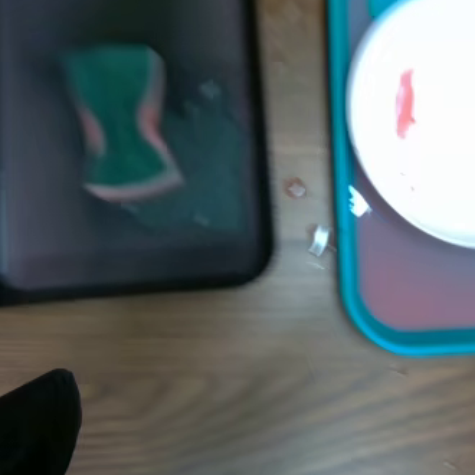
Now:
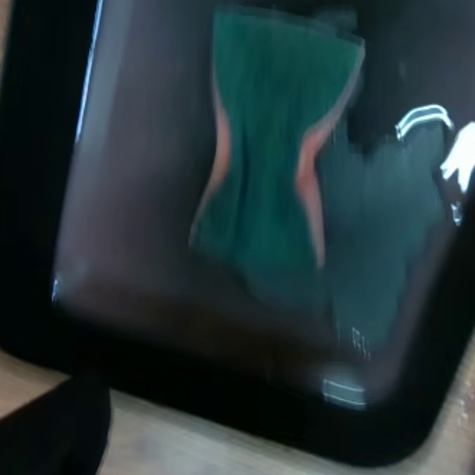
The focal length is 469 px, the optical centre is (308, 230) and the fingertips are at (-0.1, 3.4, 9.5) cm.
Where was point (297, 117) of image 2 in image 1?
[132, 97]
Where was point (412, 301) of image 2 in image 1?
[244, 191]
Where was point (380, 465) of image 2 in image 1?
[251, 278]
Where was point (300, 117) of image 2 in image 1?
[131, 97]
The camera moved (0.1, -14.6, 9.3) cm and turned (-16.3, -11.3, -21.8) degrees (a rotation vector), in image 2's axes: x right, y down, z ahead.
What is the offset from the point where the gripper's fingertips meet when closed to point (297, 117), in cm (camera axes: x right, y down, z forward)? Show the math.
Same point in image 1: (132, 97)
Lens distortion: small
Without the rotation = (132, 97) rotated by (16.3, 11.3, 21.8) degrees = (306, -99)
Disparity in y = -99 - 117 = -216 px
Pixels from centre = -99 - 230 = -329 px
Depth = (focal length · move down - pixels from centre · move ahead) / disparity = (469 · (-14.6) - (-329) · 9.3) / (-216) = (-6847.4 - (-3059.7)) / (-216) = -3787.7 / (-216) = 17.5 cm
Right of the camera = (x - centre x) · depth / focal length = (297 - 308) · 17.5 / 469 = -0.4 cm
Down from the camera = (y - centre y) · depth / focal length = (117 - 230) · 17.5 / 469 = -4.2 cm
Offset = (right, down, depth) - fingertips = (-0.4, -4.2, 17.5) - (-0.1, 3.4, 9.5) = (-0.3, -7.6, 8.0) cm
Would closing now pinch that exact spot? no
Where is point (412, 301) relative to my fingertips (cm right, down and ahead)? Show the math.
Same point in image 1: (244, 191)
Lens distortion: small
Without the rotation = (244, 191) rotated by (16.3, 11.3, 21.8) degrees = (381, 48)
Disparity in y = 48 - 301 = -253 px
Pixels from centre = 48 - 230 = -182 px
Depth = (focal length · move down - pixels from centre · move ahead) / disparity = (469 · (-14.6) - (-182) · 9.3) / (-253) = (-6847.4 - (-1692.6)) / (-253) = -5154.8 / (-253) = 20.4 cm
Right of the camera = (x - centre x) · depth / focal length = (412 - 308) · 20.4 / 469 = 4.5 cm
Down from the camera = (y - centre y) · depth / focal length = (301 - 230) · 20.4 / 469 = 3.1 cm
Offset = (right, down, depth) - fingertips = (4.5, 3.1, 20.4) - (-0.1, 3.4, 9.5) = (4.6, -0.3, 10.9) cm
Would closing now pinch that exact spot? no
